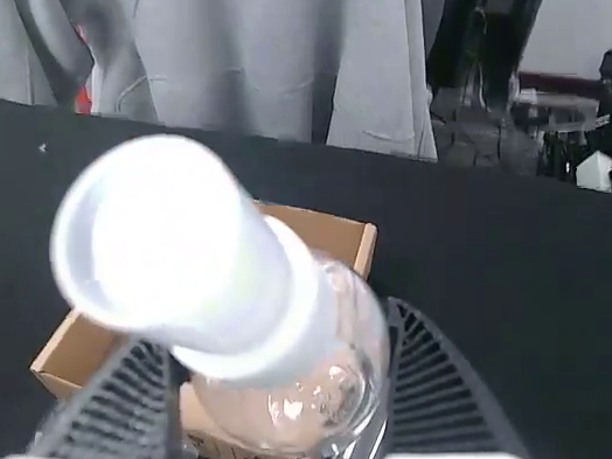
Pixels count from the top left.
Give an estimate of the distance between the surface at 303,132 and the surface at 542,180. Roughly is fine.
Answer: About 324 millimeters apart.
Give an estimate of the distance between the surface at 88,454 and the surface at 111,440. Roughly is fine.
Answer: About 4 millimeters apart.
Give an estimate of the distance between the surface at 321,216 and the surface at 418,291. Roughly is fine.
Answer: About 84 millimeters apart.
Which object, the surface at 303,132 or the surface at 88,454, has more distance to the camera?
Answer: Farther: the surface at 303,132
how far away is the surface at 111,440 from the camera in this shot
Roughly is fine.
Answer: It's about 87 millimeters away.
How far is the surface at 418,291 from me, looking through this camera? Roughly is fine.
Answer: Depth: 356 millimeters.
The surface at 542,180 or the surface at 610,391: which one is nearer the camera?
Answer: Pretty sure it's the surface at 610,391.
